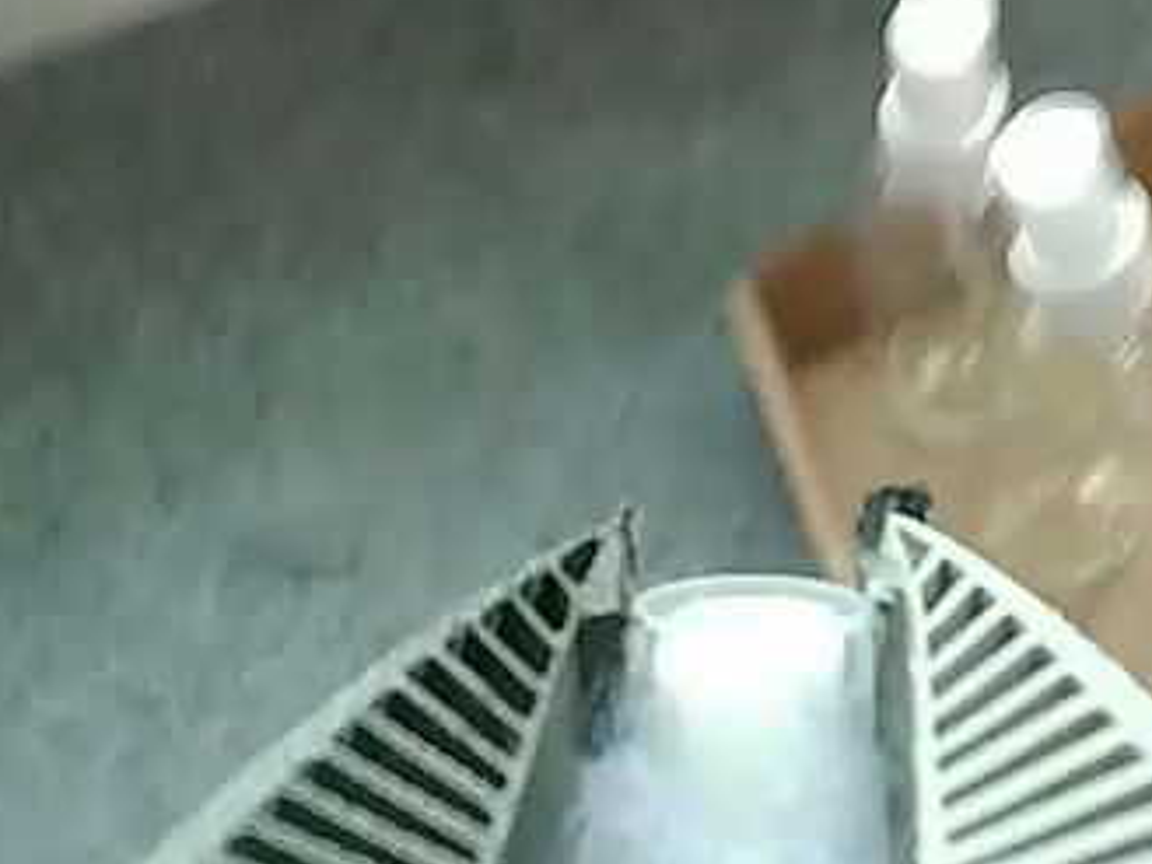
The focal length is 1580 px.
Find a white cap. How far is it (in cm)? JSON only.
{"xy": [1059, 169], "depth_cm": 25.3}
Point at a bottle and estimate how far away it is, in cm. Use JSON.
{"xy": [933, 239], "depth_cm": 31.3}
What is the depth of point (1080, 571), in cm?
37.1
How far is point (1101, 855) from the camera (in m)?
0.091
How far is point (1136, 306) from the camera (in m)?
0.278
